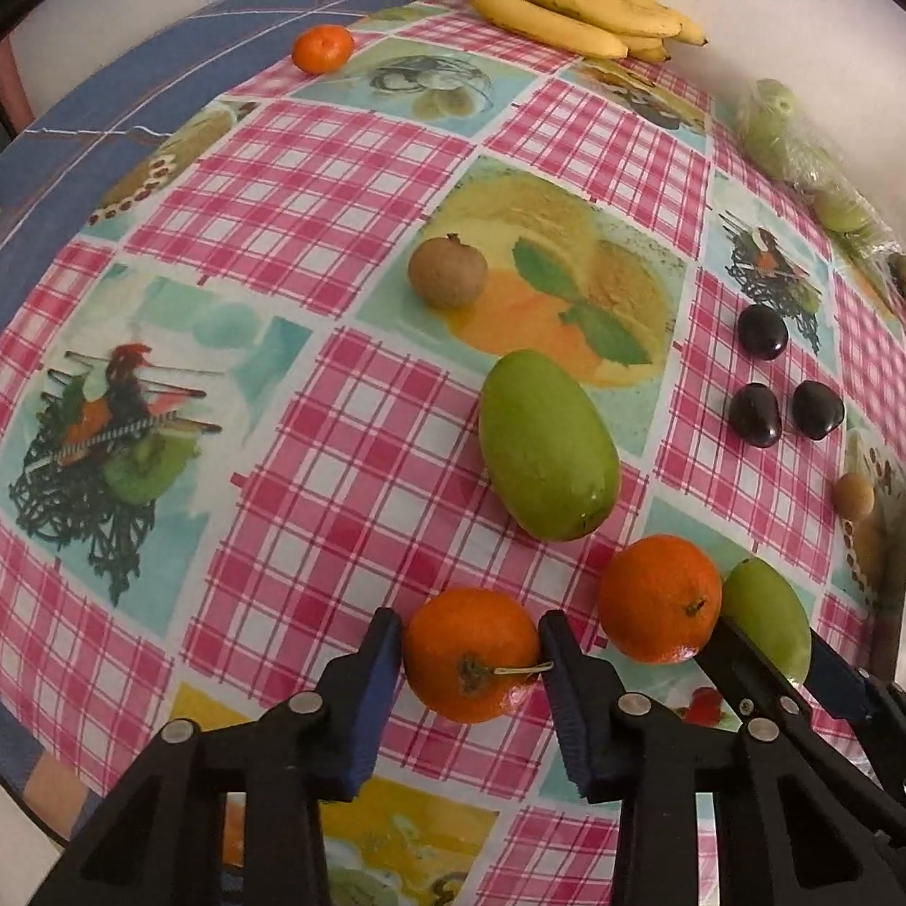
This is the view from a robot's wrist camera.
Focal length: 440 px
1. Trimming the picture strip by strip from its bottom, does the small orange at column 465, row 634 survive longer than the brown round fruit at column 445, row 269?
no
2. Discarding the one that sits higher in the picture, which of the small orange at column 465, row 634 or the brown round fruit at column 445, row 269 is kept?
the small orange
